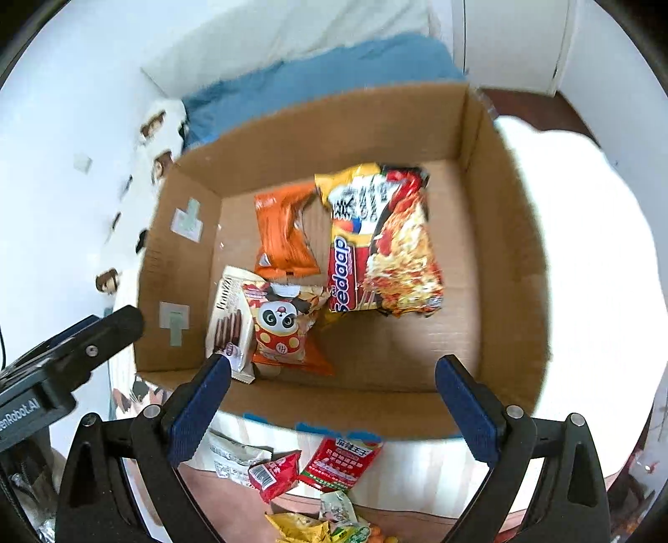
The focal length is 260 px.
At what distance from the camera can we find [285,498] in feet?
0.811

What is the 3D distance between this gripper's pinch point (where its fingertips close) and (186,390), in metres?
0.076

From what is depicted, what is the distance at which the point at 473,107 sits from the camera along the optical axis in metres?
0.161

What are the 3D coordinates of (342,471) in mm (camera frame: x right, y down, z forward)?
(12, 210, 232)

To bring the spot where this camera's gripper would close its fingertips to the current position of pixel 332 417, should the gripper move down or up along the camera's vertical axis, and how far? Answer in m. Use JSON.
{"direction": "down", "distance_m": 0.057}

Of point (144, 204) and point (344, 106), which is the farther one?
point (144, 204)

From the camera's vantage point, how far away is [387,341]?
249mm

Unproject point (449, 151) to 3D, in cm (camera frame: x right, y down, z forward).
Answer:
(13.4, -15.1, 24.3)

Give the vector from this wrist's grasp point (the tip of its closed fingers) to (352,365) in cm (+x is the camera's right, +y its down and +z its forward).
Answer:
(2.0, 4.7, 12.6)

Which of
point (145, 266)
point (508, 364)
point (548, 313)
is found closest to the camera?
point (548, 313)

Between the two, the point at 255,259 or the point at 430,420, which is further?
the point at 255,259

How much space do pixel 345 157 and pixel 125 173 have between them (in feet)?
4.440

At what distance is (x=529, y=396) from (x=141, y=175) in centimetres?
147.9

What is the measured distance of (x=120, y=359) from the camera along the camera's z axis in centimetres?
35.9

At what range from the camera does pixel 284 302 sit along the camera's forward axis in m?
0.235

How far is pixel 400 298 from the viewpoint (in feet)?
0.714

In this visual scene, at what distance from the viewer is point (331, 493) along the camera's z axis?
0.229 m

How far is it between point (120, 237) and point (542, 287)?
128.8 centimetres

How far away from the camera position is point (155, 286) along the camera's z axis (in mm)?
255

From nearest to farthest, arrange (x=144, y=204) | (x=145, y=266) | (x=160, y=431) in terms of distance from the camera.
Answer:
1. (x=160, y=431)
2. (x=145, y=266)
3. (x=144, y=204)

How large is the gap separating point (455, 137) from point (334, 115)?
130mm

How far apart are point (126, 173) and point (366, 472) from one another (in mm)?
1545

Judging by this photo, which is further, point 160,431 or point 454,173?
point 454,173

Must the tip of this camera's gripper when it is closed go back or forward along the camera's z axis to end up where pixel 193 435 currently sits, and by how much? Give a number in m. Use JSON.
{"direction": "back", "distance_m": 0.064}

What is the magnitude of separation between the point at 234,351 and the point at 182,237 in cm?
16.5

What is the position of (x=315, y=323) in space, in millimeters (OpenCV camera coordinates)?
(-17, 40, 252)

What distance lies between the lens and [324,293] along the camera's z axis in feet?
0.776
